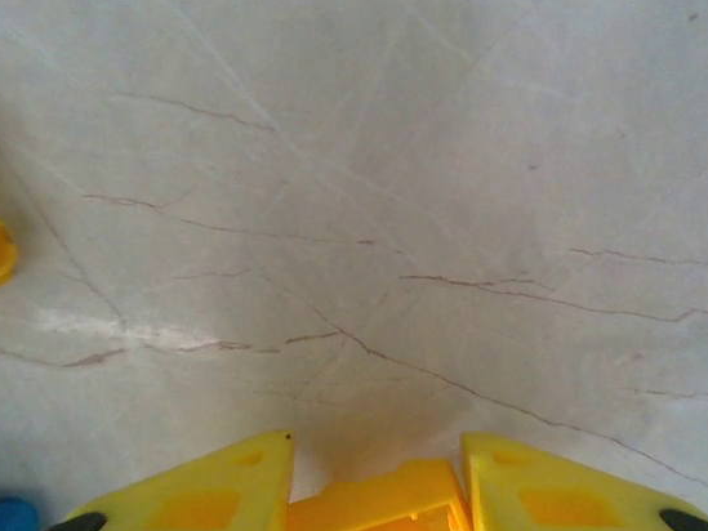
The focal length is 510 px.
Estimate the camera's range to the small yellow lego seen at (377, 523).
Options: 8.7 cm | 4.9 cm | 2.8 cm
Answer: 8.7 cm
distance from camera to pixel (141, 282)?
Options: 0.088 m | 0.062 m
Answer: 0.088 m
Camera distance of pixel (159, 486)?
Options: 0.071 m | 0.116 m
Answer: 0.071 m
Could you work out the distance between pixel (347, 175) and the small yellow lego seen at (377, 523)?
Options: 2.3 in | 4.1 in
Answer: 2.3 in
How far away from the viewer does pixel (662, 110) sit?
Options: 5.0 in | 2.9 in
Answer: 2.9 in
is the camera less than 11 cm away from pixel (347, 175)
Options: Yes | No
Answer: Yes
